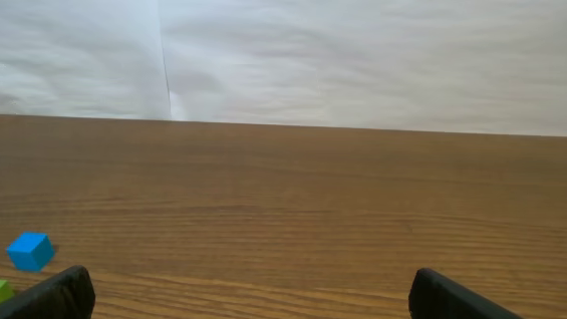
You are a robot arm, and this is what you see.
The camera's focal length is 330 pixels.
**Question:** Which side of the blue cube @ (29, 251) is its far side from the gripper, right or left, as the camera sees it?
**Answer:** left

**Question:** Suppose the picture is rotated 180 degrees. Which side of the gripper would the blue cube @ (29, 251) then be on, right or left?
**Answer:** right

